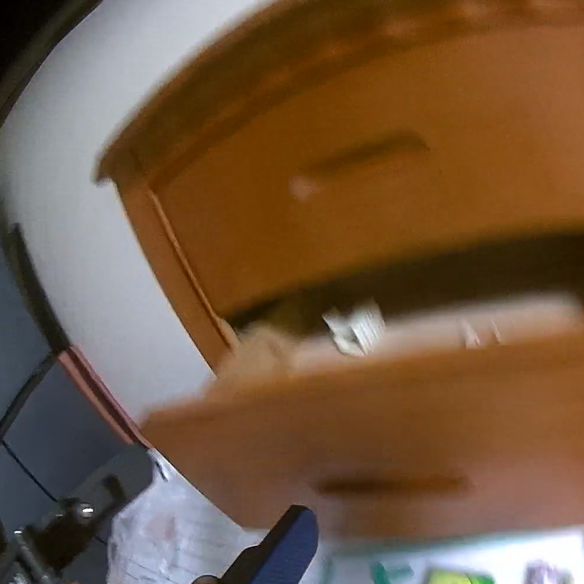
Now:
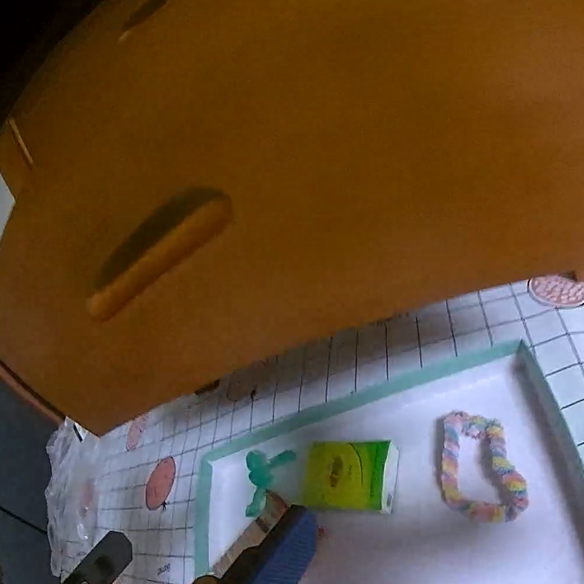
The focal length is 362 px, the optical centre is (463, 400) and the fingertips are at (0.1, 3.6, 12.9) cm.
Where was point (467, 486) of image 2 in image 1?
out of view
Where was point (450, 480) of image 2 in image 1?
out of view
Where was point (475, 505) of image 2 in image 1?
out of view
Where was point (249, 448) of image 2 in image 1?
[372, 558]
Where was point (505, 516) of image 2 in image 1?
out of view
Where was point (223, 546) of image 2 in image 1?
out of view
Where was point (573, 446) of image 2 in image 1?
out of view
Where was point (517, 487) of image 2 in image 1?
out of view
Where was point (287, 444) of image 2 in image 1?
[406, 562]
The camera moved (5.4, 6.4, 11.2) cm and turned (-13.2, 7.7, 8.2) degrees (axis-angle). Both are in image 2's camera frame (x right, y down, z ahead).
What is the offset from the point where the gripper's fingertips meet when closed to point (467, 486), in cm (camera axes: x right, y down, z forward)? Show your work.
In image 1: out of view, so can't triangulate
Depth by eye ≈ 23.0 cm
Right of the camera = (x - centre x) · depth / focal length = (467 - 463) · 23.0 / 362 = 0.3 cm
Down from the camera = (y - centre y) · depth / focal length = (486 - 400) · 23.0 / 362 = 5.5 cm
Offset = (right, down, depth) - fingertips = (0.3, 5.5, 23.0) - (0.1, 3.6, 12.9) = (0.2, 1.9, 10.1) cm
Would closing now pinch that exact spot? no
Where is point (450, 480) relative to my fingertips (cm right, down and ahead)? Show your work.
In image 1: out of view, so can't triangulate
Depth by eye ≈ 22.9 cm
Right of the camera = (x - centre x) · depth / focal length = (450 - 463) · 22.9 / 362 = -0.8 cm
Down from the camera = (y - centre y) · depth / focal length = (480 - 400) · 22.9 / 362 = 5.1 cm
Offset = (right, down, depth) - fingertips = (-0.8, 5.1, 22.9) - (0.1, 3.6, 12.9) = (-0.9, 1.5, 10.0) cm
Would closing now pinch that exact spot? no
